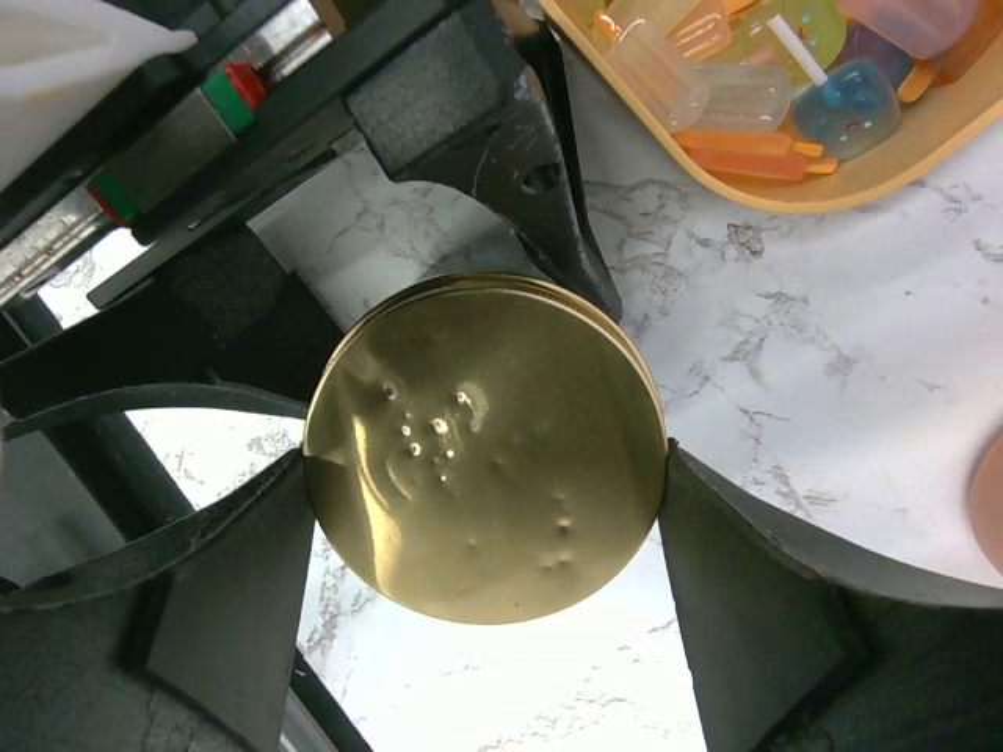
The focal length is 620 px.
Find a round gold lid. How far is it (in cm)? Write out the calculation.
Position in the image: (486, 437)
Endpoints: (303, 448), (665, 448)
Span in the image = 665 - 303 = 362 px
Real span: about 8.0 cm
Distance = focal length * real span / span in the image = 620 * 8.0 / 362 = 13.7 cm
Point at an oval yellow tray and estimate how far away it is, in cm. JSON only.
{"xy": [952, 113], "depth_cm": 13.2}
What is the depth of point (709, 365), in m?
0.19
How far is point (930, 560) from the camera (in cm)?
20.8
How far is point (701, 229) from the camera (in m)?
0.18
